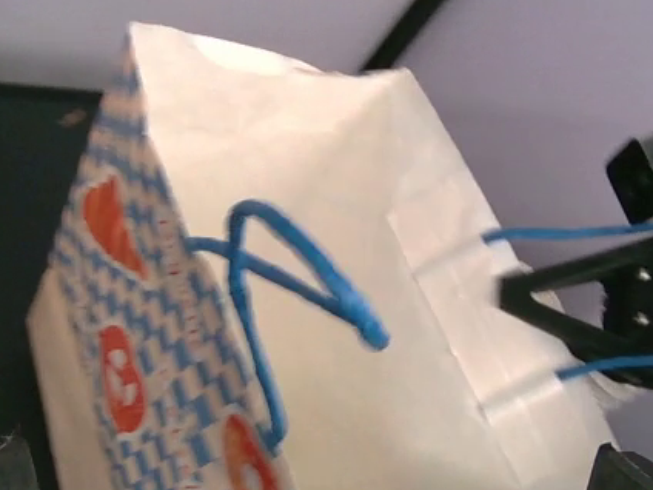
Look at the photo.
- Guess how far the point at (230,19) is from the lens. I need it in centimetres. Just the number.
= 70.4
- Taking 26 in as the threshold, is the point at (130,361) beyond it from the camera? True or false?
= false
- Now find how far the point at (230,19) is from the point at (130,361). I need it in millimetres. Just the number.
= 534
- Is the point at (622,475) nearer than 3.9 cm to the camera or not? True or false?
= false
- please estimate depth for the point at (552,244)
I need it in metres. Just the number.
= 0.782
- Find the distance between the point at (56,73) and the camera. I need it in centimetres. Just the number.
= 63.8
